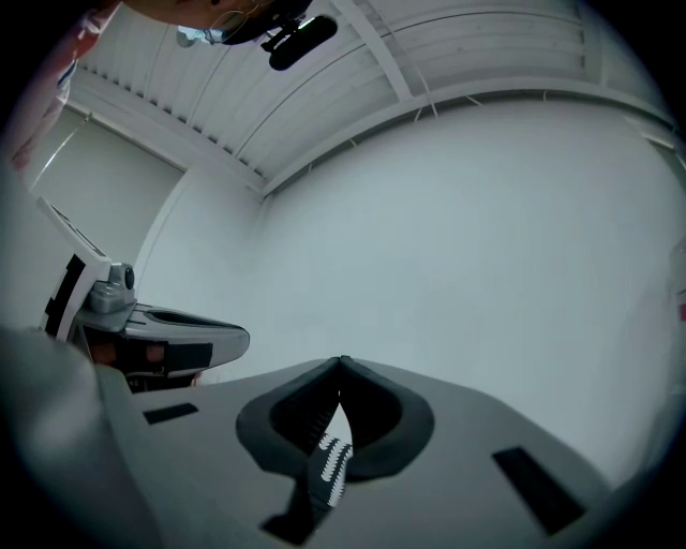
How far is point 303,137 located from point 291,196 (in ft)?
1.98

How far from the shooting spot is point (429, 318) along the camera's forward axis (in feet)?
1.70

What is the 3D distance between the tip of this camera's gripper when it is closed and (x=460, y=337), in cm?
53.1

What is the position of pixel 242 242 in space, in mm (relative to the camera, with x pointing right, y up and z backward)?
(-1106, 351, -1582)

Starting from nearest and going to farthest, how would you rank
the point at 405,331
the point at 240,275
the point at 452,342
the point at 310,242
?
the point at 452,342 < the point at 405,331 < the point at 310,242 < the point at 240,275

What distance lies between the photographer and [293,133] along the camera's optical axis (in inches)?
47.92

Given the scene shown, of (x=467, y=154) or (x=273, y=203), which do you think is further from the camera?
(x=273, y=203)

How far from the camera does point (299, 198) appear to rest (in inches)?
54.15

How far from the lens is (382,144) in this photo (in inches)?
40.17

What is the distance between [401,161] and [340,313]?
96.6 cm

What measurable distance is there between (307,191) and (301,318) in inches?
44.13

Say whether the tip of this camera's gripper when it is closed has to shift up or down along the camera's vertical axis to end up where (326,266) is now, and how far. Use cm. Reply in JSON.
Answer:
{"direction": "up", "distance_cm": 10.0}

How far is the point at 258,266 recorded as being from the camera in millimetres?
1339

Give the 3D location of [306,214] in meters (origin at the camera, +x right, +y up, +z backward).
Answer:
(-0.297, 0.469, -1.203)

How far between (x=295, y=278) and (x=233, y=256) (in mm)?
1007

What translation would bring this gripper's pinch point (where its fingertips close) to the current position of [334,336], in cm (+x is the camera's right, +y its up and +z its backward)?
(-3.4, -22.4, -59.7)

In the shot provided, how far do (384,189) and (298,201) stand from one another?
85.2 cm

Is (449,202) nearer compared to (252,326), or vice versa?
(449,202)

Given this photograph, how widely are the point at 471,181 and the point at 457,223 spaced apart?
252mm

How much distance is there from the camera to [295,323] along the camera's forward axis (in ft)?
2.84

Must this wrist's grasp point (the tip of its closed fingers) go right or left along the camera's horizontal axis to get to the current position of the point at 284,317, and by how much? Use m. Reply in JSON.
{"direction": "left", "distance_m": 0.353}

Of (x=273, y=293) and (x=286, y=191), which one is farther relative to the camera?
(x=286, y=191)

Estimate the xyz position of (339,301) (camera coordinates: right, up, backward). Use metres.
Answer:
(-0.023, -0.128, -0.758)

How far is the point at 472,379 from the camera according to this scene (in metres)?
0.37

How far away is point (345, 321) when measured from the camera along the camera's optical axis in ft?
2.30

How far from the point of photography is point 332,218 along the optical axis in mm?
999

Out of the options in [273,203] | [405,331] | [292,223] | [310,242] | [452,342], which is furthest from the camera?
[273,203]
